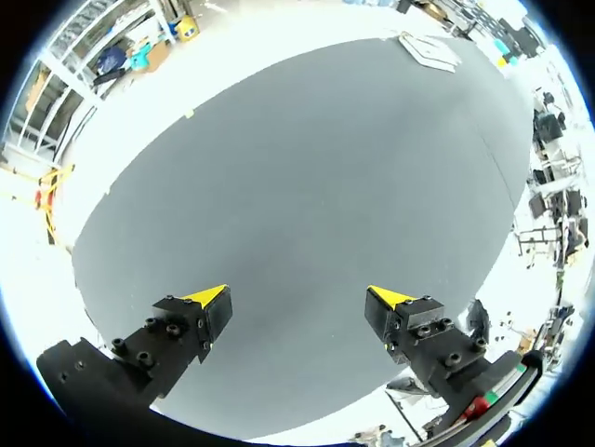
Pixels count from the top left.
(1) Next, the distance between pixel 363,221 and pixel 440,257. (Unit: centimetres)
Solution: It's about 18.0cm.
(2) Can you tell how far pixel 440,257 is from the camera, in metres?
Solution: About 0.299m from the camera.
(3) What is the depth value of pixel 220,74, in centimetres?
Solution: Estimated at 33.0cm.
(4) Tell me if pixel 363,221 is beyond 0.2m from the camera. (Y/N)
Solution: Y
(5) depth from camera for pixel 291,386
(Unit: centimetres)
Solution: It's about 27.2cm away.
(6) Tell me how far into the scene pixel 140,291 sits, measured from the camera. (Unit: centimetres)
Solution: Looks like 28.4cm.
